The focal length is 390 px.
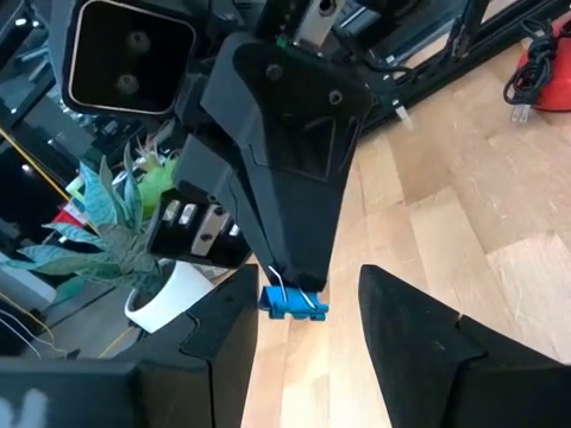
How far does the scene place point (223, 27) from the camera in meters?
0.160

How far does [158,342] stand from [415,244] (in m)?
0.323

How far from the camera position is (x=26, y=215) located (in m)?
3.889

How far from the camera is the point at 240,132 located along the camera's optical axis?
129mm

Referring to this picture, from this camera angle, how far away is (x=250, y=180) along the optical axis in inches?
4.94

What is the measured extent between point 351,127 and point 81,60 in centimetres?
10.4

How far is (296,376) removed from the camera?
330 millimetres

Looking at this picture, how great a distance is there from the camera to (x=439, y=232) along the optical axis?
0.346 m

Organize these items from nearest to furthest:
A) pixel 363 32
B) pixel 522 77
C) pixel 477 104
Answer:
pixel 522 77, pixel 477 104, pixel 363 32

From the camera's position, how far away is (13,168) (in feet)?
11.785

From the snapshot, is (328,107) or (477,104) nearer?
(328,107)

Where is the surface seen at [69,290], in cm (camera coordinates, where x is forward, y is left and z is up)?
(439.8, 252.2, -89.5)

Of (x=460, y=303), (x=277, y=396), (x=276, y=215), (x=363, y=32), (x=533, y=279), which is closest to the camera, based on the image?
(x=276, y=215)

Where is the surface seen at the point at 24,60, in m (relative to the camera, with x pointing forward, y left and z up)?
(3.051, 2.119, 1.250)

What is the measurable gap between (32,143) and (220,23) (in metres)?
3.983

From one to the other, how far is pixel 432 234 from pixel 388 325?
0.282m

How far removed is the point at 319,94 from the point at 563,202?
0.807 feet

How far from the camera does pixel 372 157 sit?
0.516m

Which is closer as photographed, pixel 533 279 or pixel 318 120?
pixel 318 120

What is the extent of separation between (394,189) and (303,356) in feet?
0.686

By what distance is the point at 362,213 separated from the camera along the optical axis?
0.443 meters

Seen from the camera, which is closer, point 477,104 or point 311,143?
point 311,143

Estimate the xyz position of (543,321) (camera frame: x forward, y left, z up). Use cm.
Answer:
(23.8, -15.8, -6.6)
